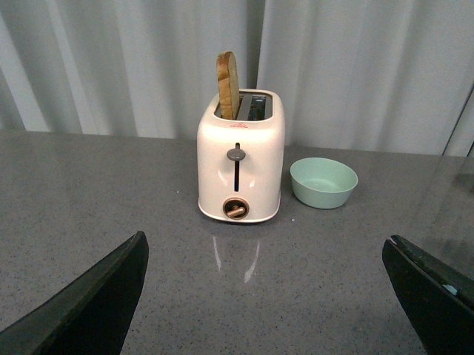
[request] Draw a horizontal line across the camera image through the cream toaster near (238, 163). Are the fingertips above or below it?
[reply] Below.
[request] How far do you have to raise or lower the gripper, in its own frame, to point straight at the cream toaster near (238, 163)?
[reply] Down by 4.3 in.
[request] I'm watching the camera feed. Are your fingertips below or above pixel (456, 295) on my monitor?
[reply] Above.
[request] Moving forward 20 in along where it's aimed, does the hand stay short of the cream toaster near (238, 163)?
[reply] No.
